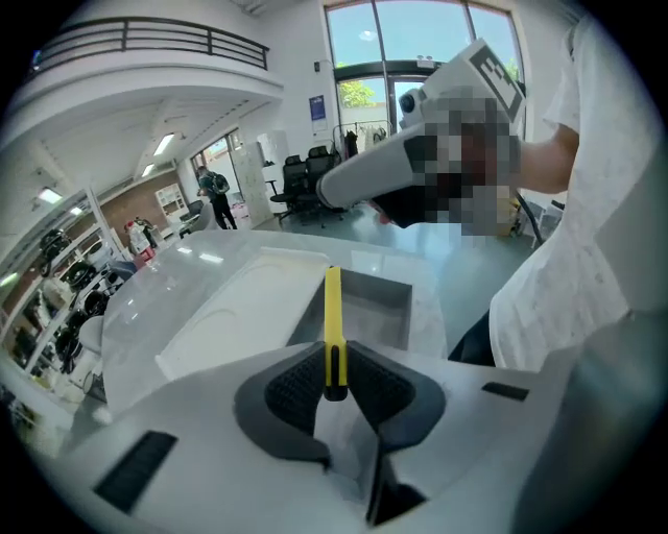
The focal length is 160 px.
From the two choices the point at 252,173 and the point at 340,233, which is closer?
the point at 340,233

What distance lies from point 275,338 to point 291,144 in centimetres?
366.3

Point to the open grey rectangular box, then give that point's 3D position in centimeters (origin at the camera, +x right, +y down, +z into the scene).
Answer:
[387,295], at (8.4, 4.5, 23.0)

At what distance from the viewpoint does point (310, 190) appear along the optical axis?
2399 mm

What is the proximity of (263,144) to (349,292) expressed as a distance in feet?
12.035

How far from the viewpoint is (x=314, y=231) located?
2.384m

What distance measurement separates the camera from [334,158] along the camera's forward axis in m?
2.250

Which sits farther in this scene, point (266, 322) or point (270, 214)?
point (270, 214)

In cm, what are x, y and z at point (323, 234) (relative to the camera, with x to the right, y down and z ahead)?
(-14.5, -46.9, 225.6)

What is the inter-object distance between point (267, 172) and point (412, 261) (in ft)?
11.254

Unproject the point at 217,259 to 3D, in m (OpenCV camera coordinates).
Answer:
(-0.376, -0.023, 0.445)

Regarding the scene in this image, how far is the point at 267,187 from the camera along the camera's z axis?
2.973 m

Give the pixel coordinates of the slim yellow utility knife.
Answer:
(334, 308)

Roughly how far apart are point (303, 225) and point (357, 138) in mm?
1756

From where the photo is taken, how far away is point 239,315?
17.8cm

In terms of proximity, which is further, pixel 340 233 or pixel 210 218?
pixel 340 233

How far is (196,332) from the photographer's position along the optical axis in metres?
0.155

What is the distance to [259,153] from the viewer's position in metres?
2.613

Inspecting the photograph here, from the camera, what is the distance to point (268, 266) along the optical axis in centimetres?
25.1
